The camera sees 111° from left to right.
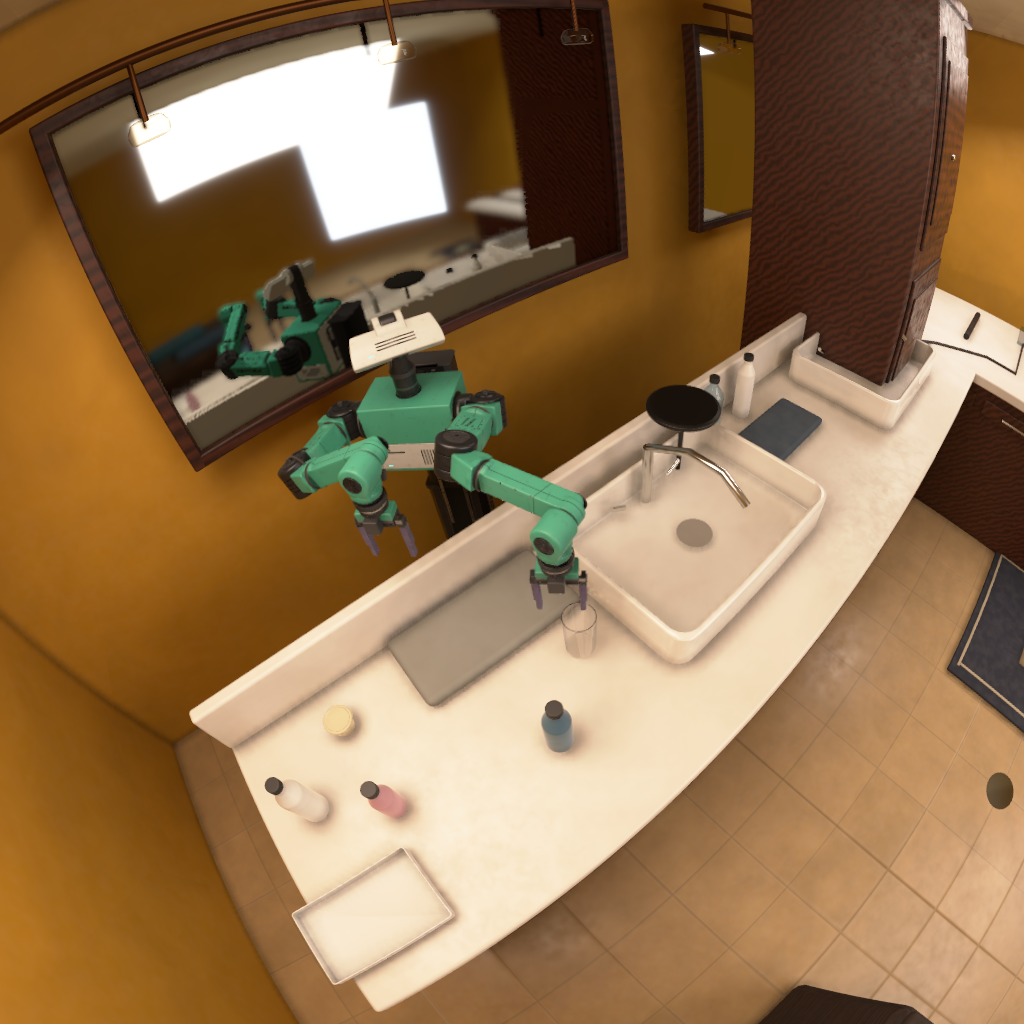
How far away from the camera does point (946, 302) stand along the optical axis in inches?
87.71

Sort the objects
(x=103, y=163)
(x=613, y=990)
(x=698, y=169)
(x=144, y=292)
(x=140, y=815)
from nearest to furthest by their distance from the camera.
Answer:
1. (x=103, y=163)
2. (x=144, y=292)
3. (x=613, y=990)
4. (x=140, y=815)
5. (x=698, y=169)

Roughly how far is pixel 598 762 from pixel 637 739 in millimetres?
97

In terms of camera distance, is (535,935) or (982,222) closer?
(535,935)

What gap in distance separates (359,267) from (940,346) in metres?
2.609

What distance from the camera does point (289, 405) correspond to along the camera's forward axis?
150.3cm

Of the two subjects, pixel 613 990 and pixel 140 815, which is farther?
pixel 140 815

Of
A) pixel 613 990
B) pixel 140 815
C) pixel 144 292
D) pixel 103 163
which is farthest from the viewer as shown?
pixel 140 815

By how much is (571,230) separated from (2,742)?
8.502 feet

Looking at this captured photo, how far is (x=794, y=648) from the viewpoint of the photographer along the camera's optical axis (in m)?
1.101

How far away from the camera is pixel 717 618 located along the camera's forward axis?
107.5 centimetres

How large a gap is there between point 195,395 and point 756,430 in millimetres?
1735

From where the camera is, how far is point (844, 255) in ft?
5.021

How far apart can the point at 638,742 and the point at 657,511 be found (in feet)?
2.142

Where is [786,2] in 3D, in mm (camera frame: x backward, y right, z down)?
(-1017, 938, -1742)

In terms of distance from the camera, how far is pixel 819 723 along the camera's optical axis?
5.756ft

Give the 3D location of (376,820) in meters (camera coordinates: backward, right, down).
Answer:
(-0.967, -0.288, 0.656)

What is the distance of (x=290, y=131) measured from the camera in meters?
1.054

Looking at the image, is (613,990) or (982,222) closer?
(613,990)

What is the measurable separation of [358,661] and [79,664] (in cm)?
137.0

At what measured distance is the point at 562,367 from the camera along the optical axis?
93.87 inches

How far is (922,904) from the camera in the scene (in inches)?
44.61

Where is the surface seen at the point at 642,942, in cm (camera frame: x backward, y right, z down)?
(-133.1, 44.1, 145.6)
